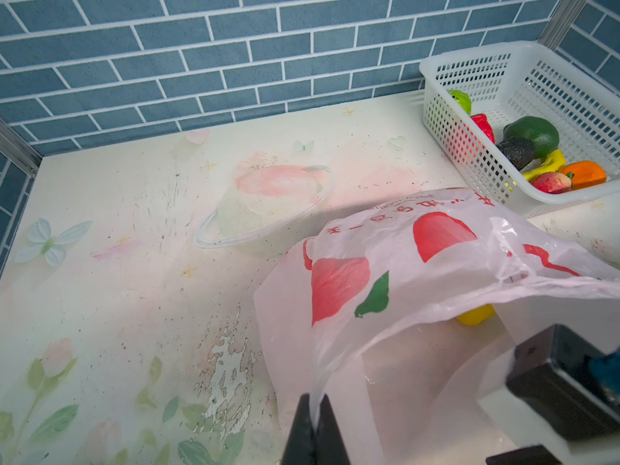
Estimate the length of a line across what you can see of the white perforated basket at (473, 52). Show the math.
Physical size ≈ 35.7 cm
Edges: (427, 58), (615, 192)
Size in pixels = √((615 - 427)² + (192 - 58)²) = 231 px
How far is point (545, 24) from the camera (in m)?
0.625
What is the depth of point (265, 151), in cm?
52.5
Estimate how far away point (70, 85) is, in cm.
48.2
